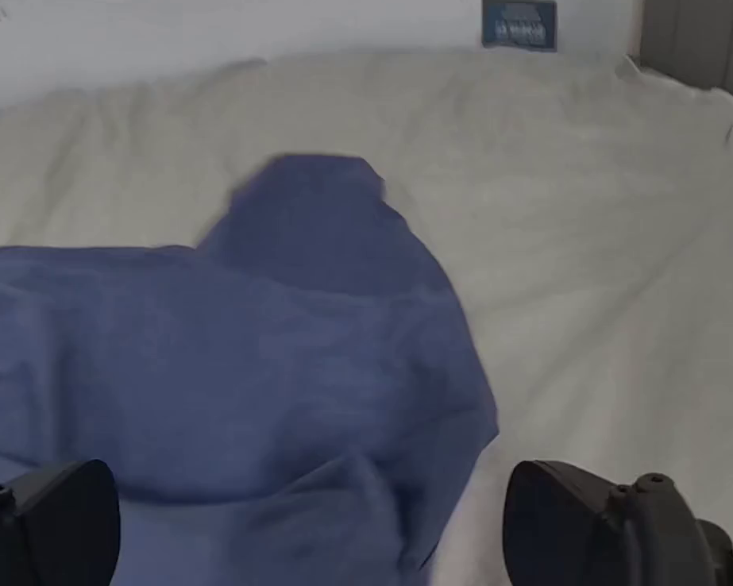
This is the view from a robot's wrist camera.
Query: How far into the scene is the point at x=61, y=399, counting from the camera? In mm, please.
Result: Roughly 243 millimeters.
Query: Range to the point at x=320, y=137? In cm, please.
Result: It's about 51 centimeters away.
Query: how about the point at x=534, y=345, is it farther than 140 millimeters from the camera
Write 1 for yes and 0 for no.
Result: 1
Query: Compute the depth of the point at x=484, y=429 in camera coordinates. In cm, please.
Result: It's 23 centimeters away.
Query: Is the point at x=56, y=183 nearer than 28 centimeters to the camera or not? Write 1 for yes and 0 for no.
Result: 0
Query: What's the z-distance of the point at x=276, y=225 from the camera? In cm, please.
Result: I'd estimate 35 centimeters.
